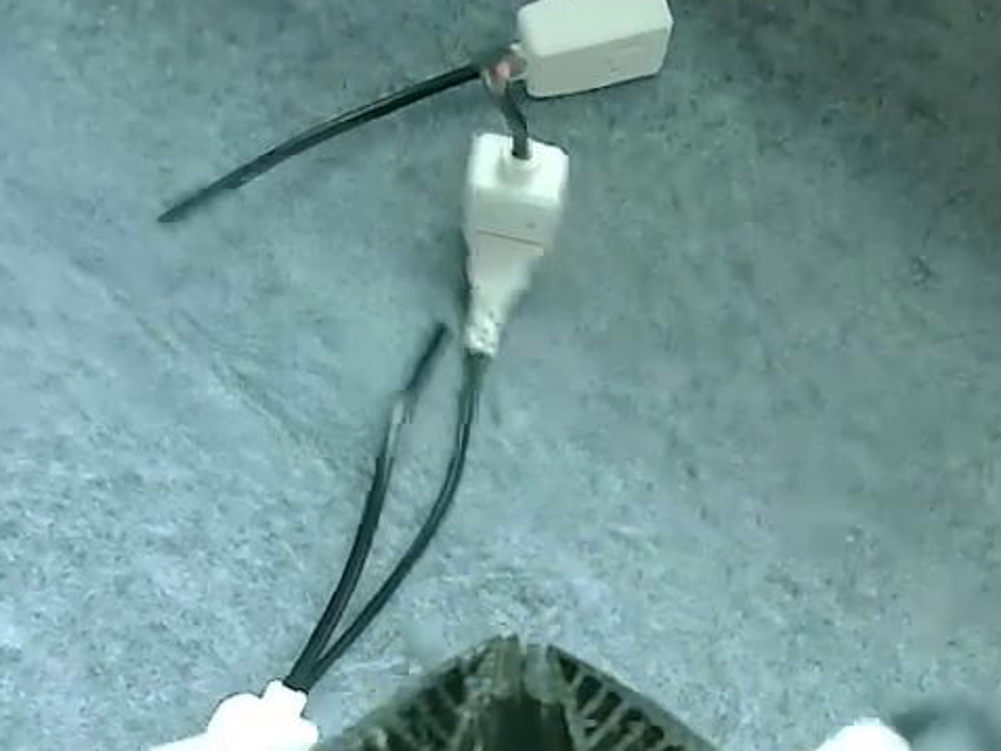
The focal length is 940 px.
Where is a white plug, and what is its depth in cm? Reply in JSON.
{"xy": [584, 38], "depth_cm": 31.8}
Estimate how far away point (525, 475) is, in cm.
31.6
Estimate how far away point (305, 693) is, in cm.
29.7
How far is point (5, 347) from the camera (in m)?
0.296
